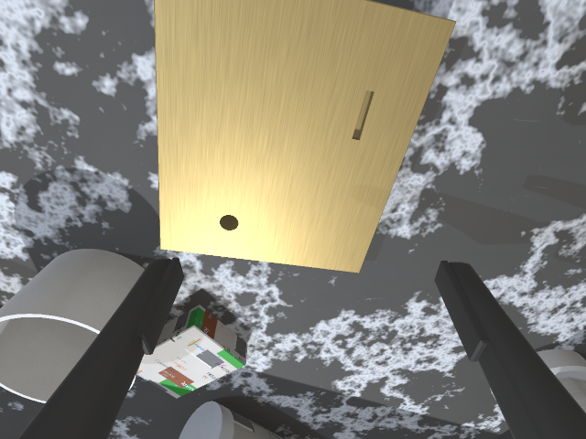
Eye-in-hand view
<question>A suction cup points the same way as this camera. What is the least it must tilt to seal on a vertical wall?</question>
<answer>Approximately 58°.</answer>
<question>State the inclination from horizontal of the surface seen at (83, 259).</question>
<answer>Approximately 86°.</answer>
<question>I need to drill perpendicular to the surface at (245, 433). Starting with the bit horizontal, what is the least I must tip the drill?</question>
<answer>Approximately 8°.</answer>
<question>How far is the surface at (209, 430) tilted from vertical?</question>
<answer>Approximately 0°.</answer>
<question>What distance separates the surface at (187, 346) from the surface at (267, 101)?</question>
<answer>Approximately 18.7 cm.</answer>
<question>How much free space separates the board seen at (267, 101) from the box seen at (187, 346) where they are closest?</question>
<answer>Approximately 6.3 cm.</answer>
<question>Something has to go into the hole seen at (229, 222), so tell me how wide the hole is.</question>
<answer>Approximately 1.1 cm.</answer>
